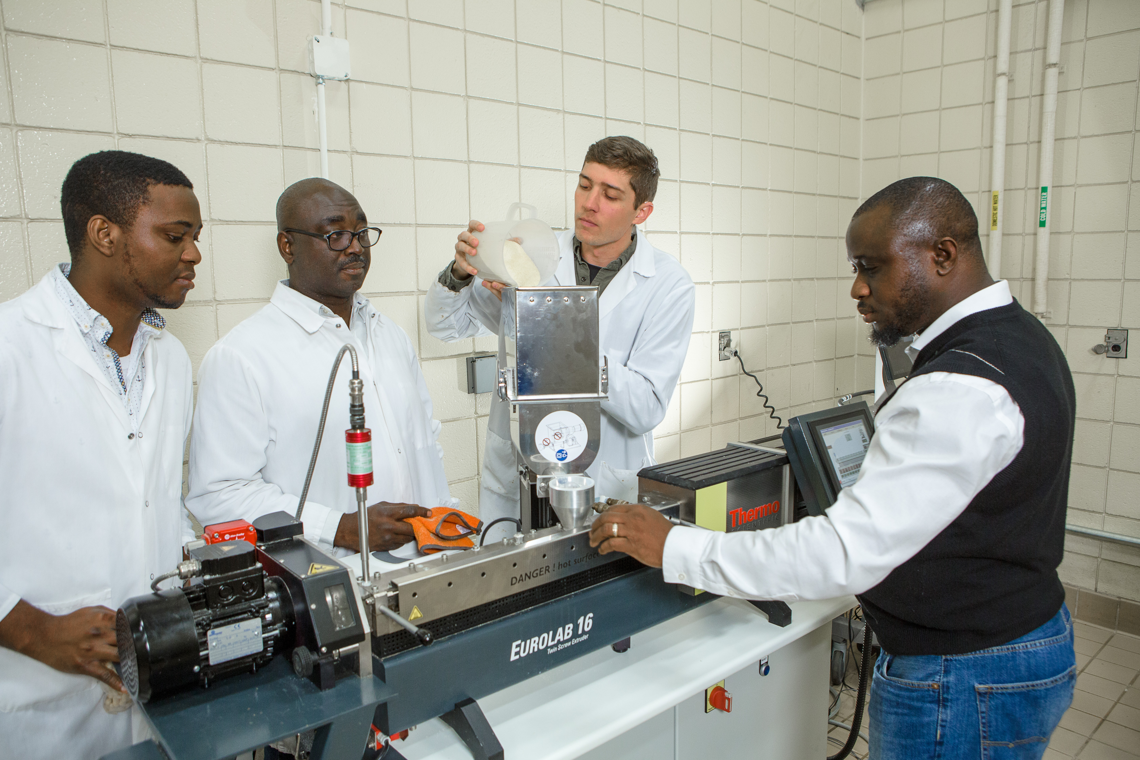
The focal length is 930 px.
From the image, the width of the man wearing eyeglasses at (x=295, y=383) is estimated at 51 centimeters.
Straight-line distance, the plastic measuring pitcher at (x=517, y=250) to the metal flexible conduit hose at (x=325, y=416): 59 centimeters.
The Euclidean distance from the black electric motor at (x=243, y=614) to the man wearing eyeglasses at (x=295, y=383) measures 76 centimeters.
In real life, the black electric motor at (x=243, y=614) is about 36 centimeters long.
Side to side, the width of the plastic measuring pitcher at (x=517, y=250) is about 18 centimeters.
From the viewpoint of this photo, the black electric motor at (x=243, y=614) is 140 centimeters away.
